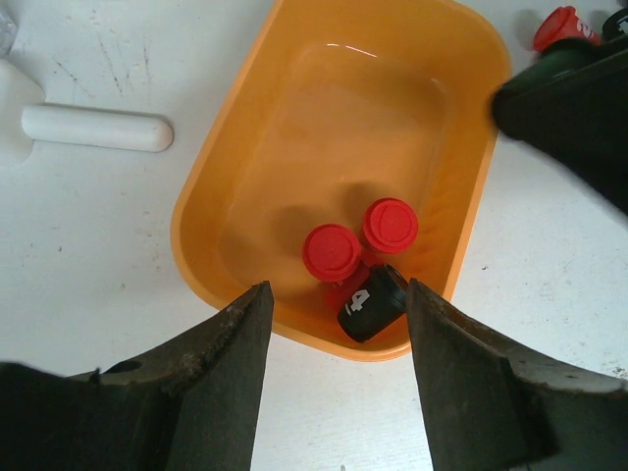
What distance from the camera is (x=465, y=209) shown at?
0.232 meters

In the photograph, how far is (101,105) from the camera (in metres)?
0.294

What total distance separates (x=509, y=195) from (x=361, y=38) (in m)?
0.171

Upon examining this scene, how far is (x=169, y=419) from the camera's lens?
6.1cm

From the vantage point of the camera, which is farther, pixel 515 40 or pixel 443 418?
pixel 515 40

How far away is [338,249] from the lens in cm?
23.9

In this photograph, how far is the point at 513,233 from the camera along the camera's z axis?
0.296 meters

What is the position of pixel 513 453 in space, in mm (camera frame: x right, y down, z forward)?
(32, 35, 62)

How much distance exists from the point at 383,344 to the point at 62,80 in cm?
30.8

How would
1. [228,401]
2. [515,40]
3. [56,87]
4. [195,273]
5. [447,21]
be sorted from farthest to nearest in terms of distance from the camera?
[515,40] → [56,87] → [447,21] → [195,273] → [228,401]

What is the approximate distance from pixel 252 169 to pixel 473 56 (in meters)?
0.179

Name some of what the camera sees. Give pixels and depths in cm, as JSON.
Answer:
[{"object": "black pod", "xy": [372, 302], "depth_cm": 22.3}]

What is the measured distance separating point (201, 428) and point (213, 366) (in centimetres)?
1.1

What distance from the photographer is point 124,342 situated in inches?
10.21

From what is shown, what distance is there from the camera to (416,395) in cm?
26.5

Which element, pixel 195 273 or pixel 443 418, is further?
pixel 195 273

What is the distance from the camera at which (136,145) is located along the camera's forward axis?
0.917ft

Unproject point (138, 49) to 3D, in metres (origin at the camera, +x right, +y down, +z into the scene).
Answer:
(-0.141, -0.151, 0.306)
